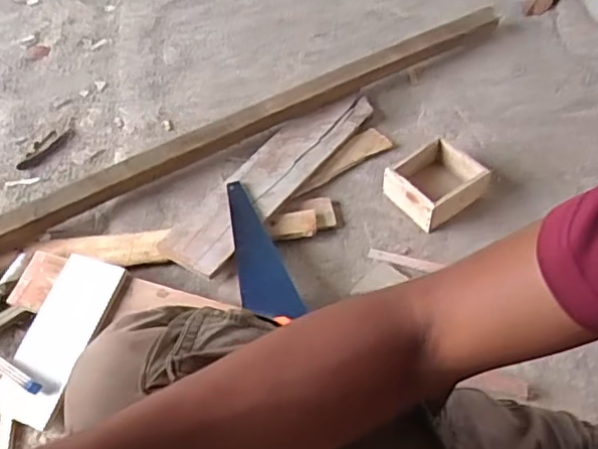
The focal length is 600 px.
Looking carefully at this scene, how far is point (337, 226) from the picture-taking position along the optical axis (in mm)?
1071

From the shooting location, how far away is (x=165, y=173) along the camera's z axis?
111.4 cm

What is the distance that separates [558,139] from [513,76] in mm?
200

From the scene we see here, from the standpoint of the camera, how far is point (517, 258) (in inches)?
13.49

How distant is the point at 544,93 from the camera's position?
1.265 metres

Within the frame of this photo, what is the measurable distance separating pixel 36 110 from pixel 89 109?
0.117 meters

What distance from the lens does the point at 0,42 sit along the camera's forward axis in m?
1.460

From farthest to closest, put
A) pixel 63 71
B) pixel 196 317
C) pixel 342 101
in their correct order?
pixel 63 71 > pixel 342 101 > pixel 196 317

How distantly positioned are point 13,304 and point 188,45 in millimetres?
735

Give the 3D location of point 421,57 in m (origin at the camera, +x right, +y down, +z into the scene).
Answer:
(0.258, -0.350, 1.282)

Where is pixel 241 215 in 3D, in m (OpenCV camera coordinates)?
(-0.100, -0.015, 1.048)

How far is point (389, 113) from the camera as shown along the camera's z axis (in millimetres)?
1238

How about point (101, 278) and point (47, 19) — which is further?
point (47, 19)

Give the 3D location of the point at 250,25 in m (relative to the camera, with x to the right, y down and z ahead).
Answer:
(-0.117, -0.478, 1.451)

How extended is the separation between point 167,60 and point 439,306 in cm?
117.9

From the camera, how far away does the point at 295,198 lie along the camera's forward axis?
1080 millimetres

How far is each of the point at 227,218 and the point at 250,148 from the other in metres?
0.199

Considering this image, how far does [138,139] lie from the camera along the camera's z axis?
124.3 cm

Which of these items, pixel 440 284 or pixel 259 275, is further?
pixel 259 275

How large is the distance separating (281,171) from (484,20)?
62.7 cm

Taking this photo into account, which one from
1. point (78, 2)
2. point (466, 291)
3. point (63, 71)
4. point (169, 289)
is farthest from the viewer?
point (78, 2)

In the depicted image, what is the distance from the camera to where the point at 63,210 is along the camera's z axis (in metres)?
1.064

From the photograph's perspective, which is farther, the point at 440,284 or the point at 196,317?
the point at 196,317
